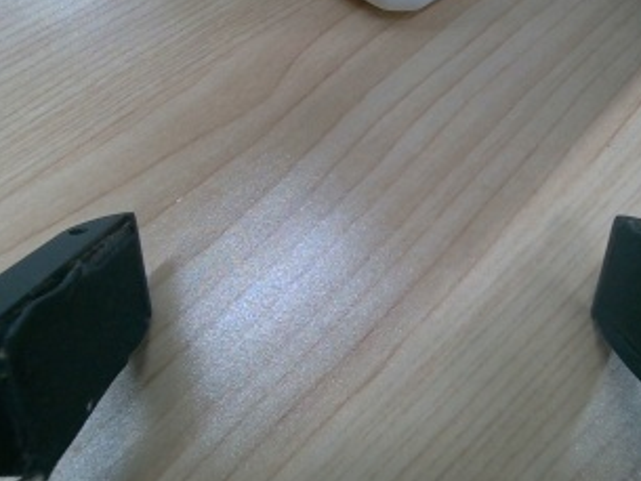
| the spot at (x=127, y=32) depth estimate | 12.9 centimeters |
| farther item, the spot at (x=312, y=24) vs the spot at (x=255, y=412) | the spot at (x=312, y=24) |
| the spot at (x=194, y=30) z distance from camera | 12.9 centimeters |
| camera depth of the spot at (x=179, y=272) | 10.2 centimeters |
